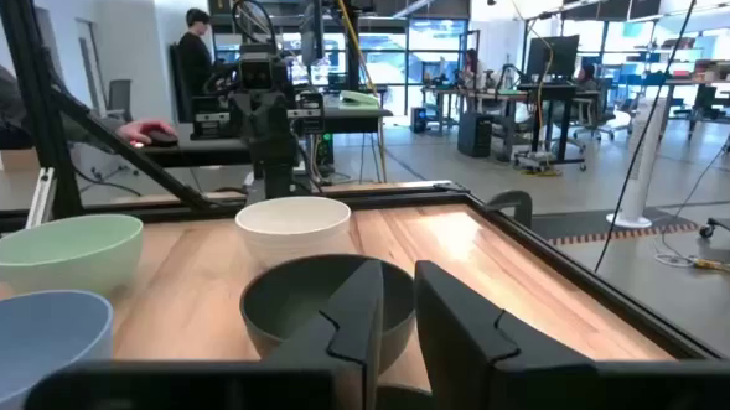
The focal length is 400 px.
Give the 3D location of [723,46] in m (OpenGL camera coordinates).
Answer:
(4.003, 1.772, -4.456)

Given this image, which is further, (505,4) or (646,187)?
(505,4)

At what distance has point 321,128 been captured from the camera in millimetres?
613

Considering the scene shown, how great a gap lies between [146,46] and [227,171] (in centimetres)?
450.7

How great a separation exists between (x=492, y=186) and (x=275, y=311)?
3538 millimetres

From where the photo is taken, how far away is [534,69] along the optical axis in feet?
14.26

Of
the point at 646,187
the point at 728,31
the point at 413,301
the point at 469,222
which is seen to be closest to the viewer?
the point at 413,301

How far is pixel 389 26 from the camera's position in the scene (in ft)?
16.03

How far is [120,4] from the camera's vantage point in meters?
4.54

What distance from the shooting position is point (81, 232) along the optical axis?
51.9cm

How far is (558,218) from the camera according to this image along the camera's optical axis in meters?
2.92

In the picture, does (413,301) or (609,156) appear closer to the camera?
(413,301)

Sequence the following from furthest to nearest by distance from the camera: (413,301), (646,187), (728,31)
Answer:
(728,31)
(646,187)
(413,301)

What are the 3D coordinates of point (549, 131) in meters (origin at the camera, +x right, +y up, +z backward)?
(2.038, 0.806, -4.419)

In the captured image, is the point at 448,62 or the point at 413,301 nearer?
the point at 413,301

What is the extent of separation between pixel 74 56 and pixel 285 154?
16.768ft

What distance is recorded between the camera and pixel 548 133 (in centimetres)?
442.4

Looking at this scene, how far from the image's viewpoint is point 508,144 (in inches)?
175.71

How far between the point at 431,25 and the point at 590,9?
1895mm

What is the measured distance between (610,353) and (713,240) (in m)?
3.05

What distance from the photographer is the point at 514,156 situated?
4.34 m

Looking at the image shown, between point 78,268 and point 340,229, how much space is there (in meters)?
0.28

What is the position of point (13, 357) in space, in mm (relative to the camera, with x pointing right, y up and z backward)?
(-300, -130, -339)
